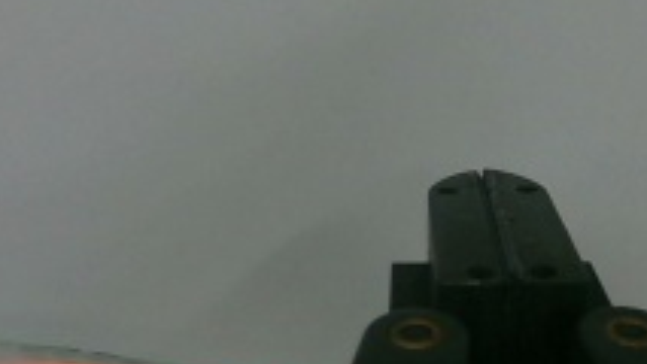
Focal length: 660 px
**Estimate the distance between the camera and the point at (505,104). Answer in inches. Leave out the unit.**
6.1

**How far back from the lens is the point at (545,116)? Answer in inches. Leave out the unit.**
6.0

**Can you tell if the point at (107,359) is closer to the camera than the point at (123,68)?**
Yep.

